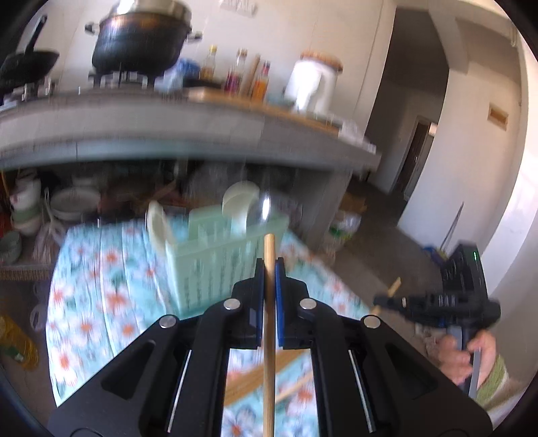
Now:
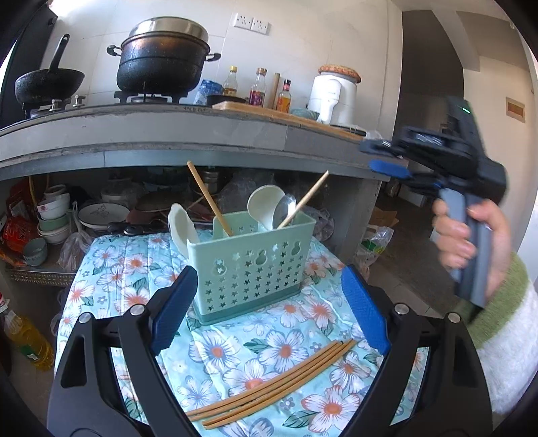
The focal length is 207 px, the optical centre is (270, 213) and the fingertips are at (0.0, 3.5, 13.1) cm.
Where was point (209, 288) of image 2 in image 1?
[187, 284]
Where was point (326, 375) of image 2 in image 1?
[298, 366]
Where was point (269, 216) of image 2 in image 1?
[242, 213]
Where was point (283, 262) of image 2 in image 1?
[256, 257]
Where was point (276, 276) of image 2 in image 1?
[249, 270]
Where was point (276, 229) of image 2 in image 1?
[250, 227]
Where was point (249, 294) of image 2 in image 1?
[223, 287]
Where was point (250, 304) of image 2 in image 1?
[225, 295]
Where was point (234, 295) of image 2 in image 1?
[210, 288]
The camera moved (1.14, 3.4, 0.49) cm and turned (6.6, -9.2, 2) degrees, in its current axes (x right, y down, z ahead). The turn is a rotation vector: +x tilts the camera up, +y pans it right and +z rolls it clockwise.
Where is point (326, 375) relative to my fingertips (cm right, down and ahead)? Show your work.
Same point in image 1: (298, 366)
Lens distortion: too large to triangulate
Depth by eye ≈ 19.7 cm
Right of the camera ≈ 7.2 cm
Down from the camera ≈ 20.7 cm
Offset = (right, down, depth) - fingertips = (7.2, 20.7, 19.7) - (0.0, 3.5, 13.1) = (7.2, 17.2, 6.6) cm
Between the fingers? no
